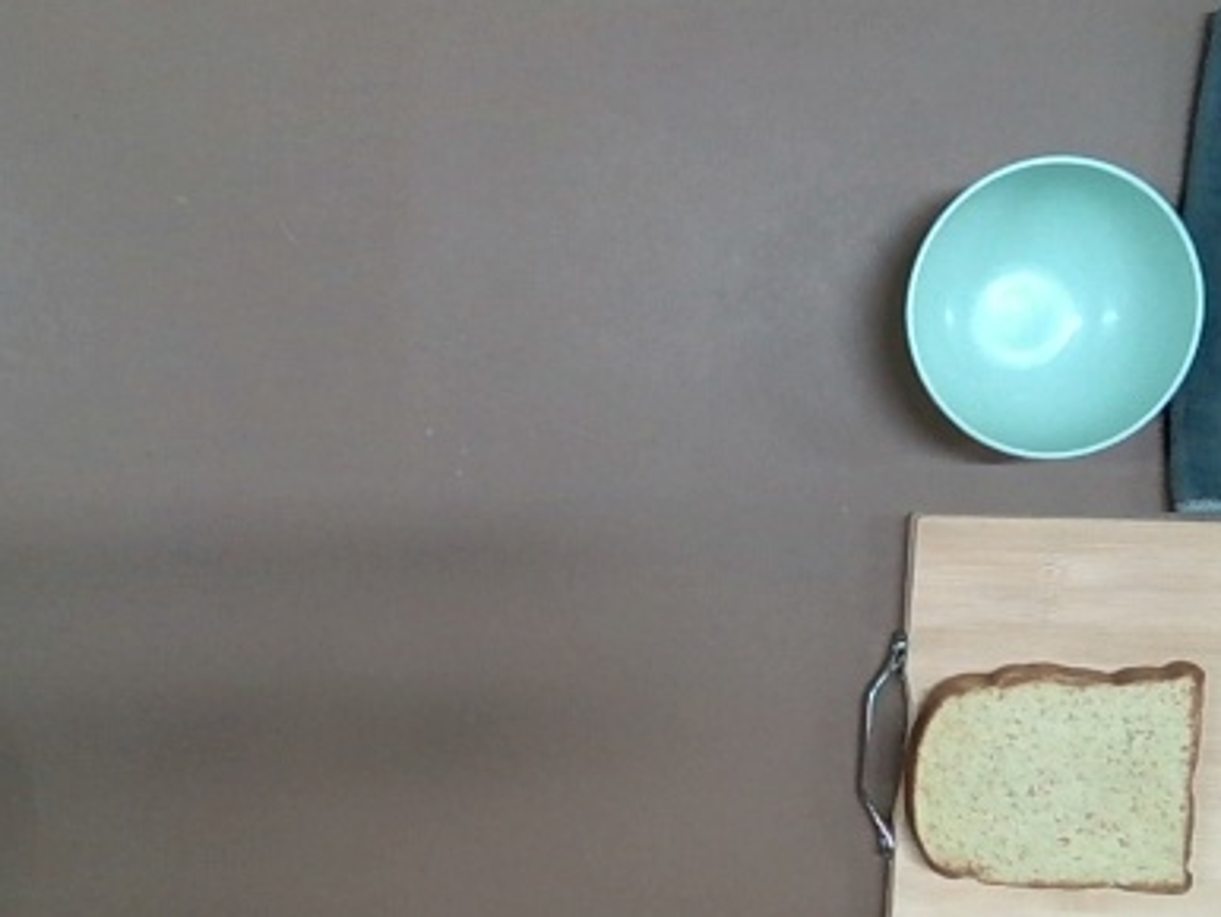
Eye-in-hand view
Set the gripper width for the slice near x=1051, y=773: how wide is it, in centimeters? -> 14.5 cm.
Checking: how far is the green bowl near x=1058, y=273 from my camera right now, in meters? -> 0.585 m.
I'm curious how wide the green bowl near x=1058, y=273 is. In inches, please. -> 5.1 in.
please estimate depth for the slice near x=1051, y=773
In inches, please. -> 24.4 in.
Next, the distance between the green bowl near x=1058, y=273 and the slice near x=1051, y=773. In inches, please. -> 9.8 in.
